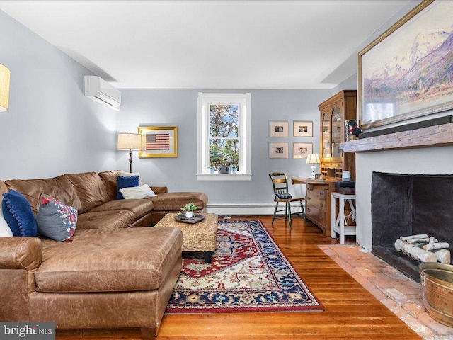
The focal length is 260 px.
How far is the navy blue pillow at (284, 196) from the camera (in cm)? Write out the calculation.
Edges: (276, 196), (291, 195)
Physical span ≈ 25.7 cm
Span in the image = √((291 - 276)² + (196 - 195)²) = 15 px
Distance = focal length · physical span / span in the image = 260 · 25.7 / 15 = 445.5 cm
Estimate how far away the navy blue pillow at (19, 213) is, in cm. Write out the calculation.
Edges: (10, 189), (25, 236)
Physical span ≈ 34.9 cm
Span in the image = √((25 - 10)² + (236 - 189)²) = 49 px
Distance = focal length · physical span / span in the image = 260 · 34.9 / 49 = 185.2 cm
